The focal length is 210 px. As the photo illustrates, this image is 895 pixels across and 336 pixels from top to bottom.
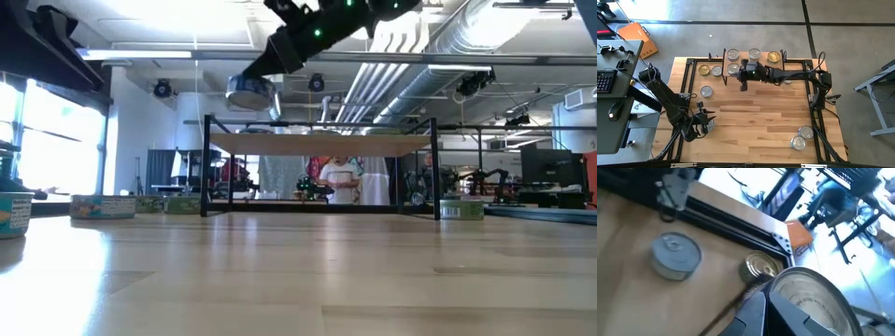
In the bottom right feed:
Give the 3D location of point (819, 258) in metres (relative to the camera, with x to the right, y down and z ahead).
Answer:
(0.882, 0.084, 2.533)

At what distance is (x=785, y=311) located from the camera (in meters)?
0.08

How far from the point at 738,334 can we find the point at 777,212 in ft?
8.21

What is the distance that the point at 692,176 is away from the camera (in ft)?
1.83

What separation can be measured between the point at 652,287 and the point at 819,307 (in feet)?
0.91

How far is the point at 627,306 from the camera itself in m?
0.29

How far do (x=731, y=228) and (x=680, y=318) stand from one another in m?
0.26

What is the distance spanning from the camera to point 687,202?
488 mm

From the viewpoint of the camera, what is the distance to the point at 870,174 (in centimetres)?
206.2

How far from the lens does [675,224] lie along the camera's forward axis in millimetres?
447

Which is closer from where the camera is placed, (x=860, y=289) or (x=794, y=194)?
(x=794, y=194)

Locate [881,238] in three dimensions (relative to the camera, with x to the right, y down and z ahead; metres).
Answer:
(2.616, -0.256, 4.039)

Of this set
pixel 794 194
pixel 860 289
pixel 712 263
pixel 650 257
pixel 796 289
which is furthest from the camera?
pixel 860 289

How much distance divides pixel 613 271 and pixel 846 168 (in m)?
2.19

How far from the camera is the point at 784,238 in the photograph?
597 mm

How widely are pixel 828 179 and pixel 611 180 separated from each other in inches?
111.28

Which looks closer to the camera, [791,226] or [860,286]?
[791,226]

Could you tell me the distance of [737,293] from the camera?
415 millimetres

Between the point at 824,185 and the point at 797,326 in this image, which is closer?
the point at 797,326

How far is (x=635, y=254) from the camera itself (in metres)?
0.35

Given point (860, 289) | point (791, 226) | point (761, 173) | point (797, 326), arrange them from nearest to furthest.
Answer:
point (797, 326)
point (791, 226)
point (860, 289)
point (761, 173)

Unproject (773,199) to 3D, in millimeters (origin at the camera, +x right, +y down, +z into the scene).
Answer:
(333, -639, 2629)

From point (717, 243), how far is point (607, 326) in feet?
0.87
